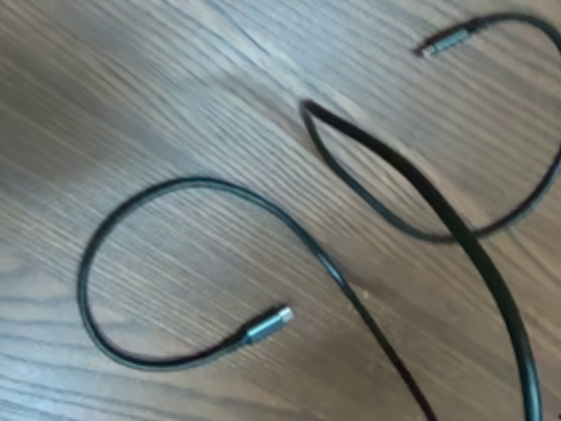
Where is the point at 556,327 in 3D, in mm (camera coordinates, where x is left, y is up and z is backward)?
(-184, -77, -437)

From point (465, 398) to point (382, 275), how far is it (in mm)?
112

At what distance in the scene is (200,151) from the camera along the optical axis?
1.100 ft

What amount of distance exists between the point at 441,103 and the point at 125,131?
0.178m

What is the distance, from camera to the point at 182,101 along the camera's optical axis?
0.325 meters

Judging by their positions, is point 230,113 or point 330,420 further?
point 330,420

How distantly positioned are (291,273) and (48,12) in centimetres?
18.9

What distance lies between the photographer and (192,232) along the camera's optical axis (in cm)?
34.7

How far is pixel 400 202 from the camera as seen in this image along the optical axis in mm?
377

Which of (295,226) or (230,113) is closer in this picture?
(230,113)

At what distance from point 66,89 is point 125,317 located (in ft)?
0.410

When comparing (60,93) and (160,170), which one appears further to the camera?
(160,170)

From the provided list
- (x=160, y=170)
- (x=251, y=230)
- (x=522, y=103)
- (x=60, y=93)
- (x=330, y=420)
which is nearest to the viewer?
(x=60, y=93)

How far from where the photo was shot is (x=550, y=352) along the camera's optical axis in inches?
17.37

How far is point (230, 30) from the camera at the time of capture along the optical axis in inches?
12.65

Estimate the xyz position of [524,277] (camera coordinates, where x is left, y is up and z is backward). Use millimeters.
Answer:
(-156, -42, -418)

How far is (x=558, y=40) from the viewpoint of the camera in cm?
37.4

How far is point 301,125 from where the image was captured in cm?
34.7

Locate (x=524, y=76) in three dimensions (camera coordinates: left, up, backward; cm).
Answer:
(-14.5, 8.0, -37.7)

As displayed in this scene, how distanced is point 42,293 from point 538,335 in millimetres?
313

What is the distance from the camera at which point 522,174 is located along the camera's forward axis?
0.396 metres

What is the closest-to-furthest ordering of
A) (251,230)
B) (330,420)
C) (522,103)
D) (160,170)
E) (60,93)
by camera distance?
(60,93)
(160,170)
(251,230)
(522,103)
(330,420)

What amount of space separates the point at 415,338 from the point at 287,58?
193mm
